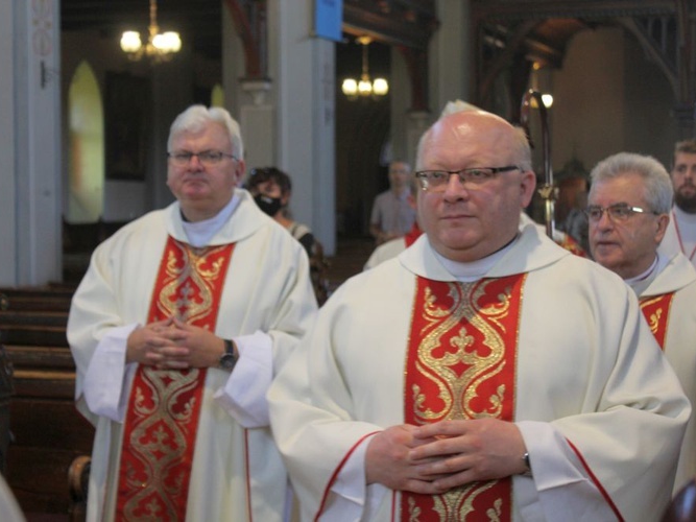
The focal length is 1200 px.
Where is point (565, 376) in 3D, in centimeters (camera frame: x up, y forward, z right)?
(-25, 255, 46)

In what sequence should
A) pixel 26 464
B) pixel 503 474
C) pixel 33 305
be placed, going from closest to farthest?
pixel 503 474
pixel 26 464
pixel 33 305

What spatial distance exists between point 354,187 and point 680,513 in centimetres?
2372

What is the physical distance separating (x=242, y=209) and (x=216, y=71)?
1808 centimetres

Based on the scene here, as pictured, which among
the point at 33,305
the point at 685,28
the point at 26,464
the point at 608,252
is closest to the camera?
the point at 608,252

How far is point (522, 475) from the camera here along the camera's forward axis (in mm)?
2474

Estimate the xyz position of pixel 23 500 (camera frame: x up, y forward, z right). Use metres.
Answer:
(-1.04, 5.21, -1.41)

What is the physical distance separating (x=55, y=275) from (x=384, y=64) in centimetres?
1421

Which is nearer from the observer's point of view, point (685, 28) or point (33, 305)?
point (33, 305)

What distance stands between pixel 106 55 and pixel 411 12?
515 cm

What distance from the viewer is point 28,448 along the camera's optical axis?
5166 millimetres

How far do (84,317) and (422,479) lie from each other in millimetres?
1640

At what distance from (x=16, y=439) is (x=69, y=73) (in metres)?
13.9

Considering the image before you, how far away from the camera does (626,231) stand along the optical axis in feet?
10.9

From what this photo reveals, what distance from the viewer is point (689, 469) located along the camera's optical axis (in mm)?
3207

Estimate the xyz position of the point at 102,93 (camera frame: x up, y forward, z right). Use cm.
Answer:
(265, 1891, -388)

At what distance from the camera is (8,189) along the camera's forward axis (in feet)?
29.1

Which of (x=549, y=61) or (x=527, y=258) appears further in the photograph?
(x=549, y=61)

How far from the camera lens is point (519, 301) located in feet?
8.80

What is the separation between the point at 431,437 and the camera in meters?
2.45

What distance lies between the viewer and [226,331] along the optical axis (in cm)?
374

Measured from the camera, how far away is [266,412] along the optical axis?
3614 millimetres
